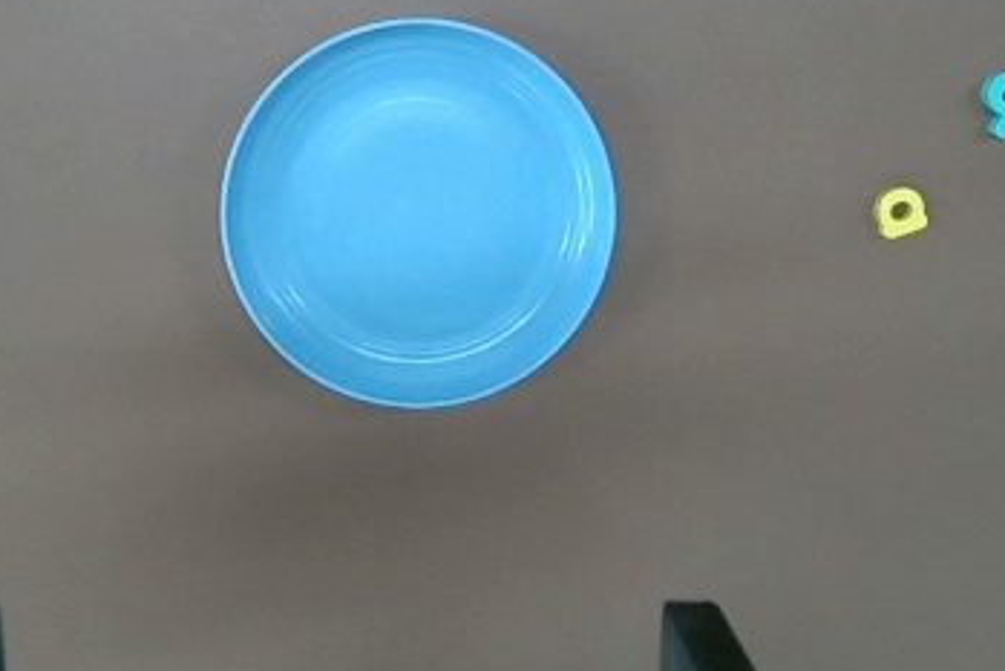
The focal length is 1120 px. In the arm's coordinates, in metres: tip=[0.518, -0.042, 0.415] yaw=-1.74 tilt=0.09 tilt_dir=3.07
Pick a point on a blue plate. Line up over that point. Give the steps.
Blue plate: at (418, 185)
Spot straight below the gripper: (379, 184)
Error right in the image ≈ 0.021 m
Error up in the image ≈ -0.002 m
Image right, in the arm's axes = (cos(yaw), sin(yaw)) = (cos(-1.74), sin(-1.74)) = (-0.168, -0.986)
Image up, in the arm's axes = (-sin(yaw), cos(yaw)) = (0.986, -0.168)
Move = error right · image right + error up · image up = 0.021 · (-0.168, -0.986) + (-0.002) · (0.986, -0.168) = (-0.006, -0.020) m
Target = tip + move = (0.518, -0.042) + (-0.006, -0.020) = (0.512, -0.062) m
Length of the move = √((-0.006)² + (-0.020)²) = 0.021 m
Lined up already (within 0.02 m)? 0.021 ≥ 0.02, so no
